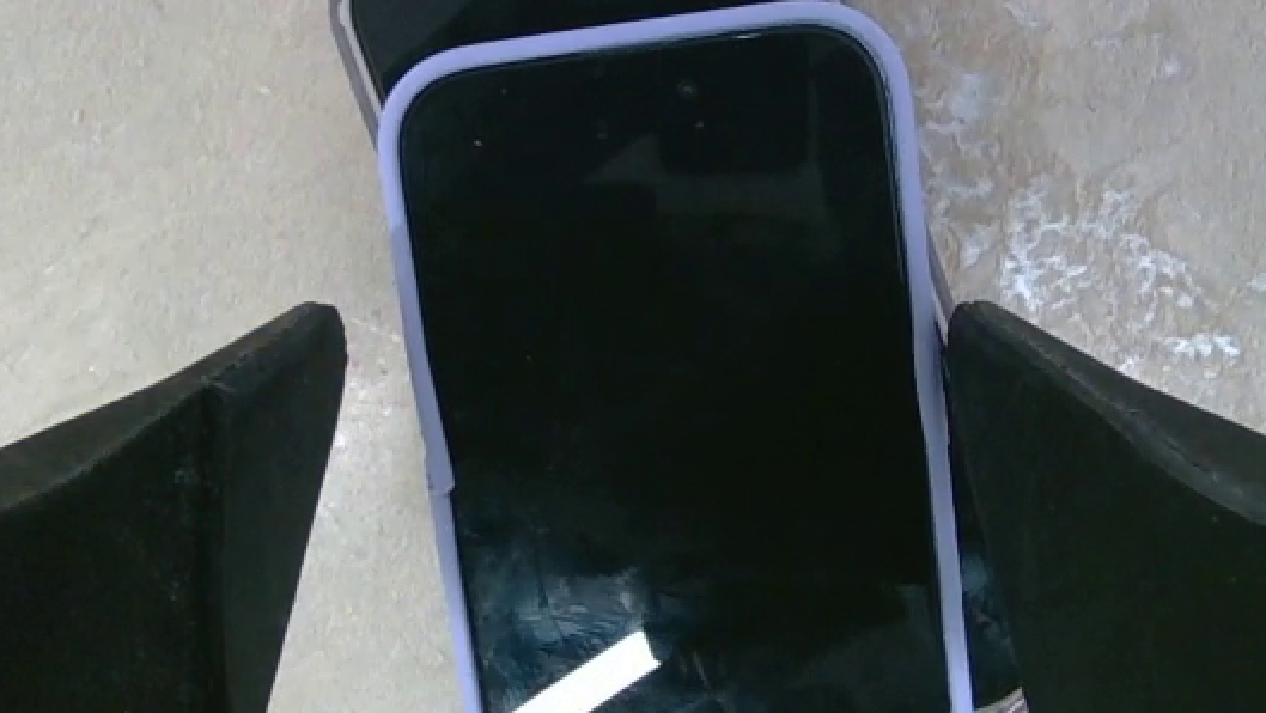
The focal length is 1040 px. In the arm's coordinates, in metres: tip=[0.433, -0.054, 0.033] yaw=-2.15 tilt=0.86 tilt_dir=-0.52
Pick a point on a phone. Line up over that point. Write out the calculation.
Phone: pixel (654, 171)
Going straight down, the gripper lands at: (644, 323)
Error right in the image ≈ 0.001 m
Error up in the image ≈ 0.022 m
Image right, in the arm's axes = (cos(yaw), sin(yaw)) = (cos(-2.15), sin(-2.15)) = (-0.547, -0.837)
Image up, in the arm's axes = (-sin(yaw), cos(yaw)) = (0.837, -0.547)
Move = error right * image right + error up * image up = 0.001 * (-0.547, -0.837) + 0.022 * (0.837, -0.547) = (0.018, -0.013) m
New position = tip + move = (0.433, -0.054) + (0.018, -0.013) = (0.451, -0.067) m
Length of the move = sqrt(0.018^2 + (-0.013)^2) = 0.022 m
Already lined up (within 0.02 m)? 0.022 >= 0.02, so no
